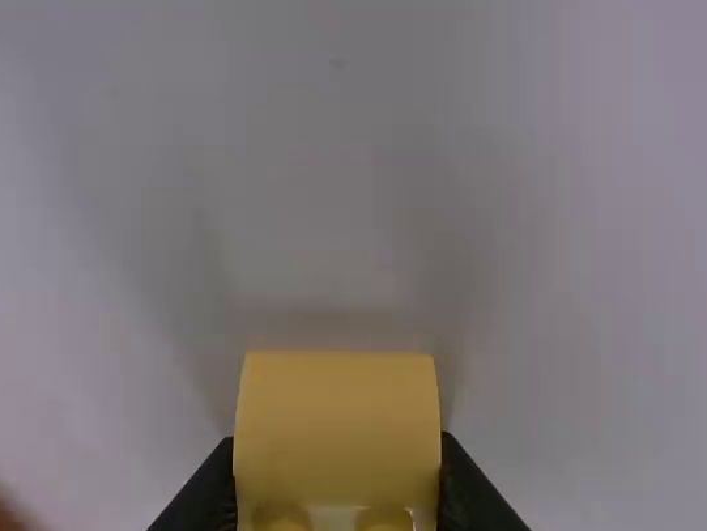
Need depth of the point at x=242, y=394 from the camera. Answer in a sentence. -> The camera sees the point at x=242, y=394 at a depth of 3.3 inches.
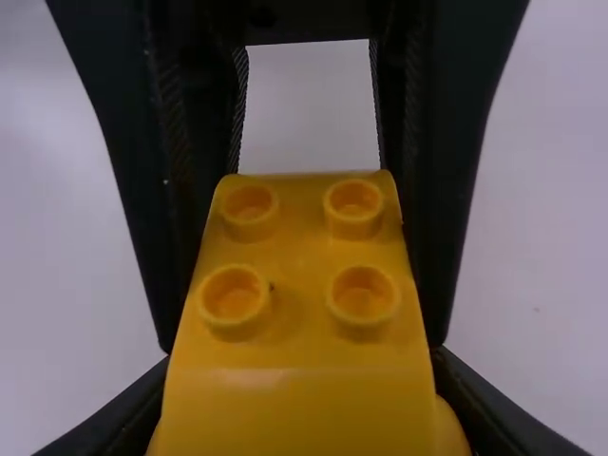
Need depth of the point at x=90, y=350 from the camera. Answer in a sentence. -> The camera sees the point at x=90, y=350 at a depth of 4.3 inches.
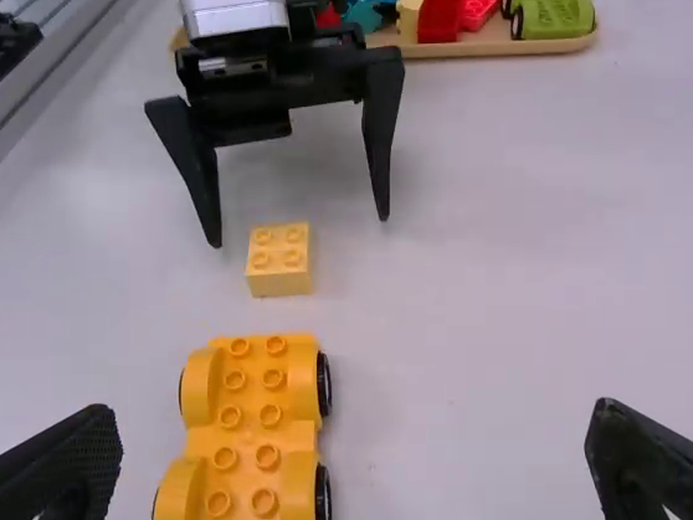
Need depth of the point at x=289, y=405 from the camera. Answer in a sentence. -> The camera sees the point at x=289, y=405 at a depth of 7.6 inches.
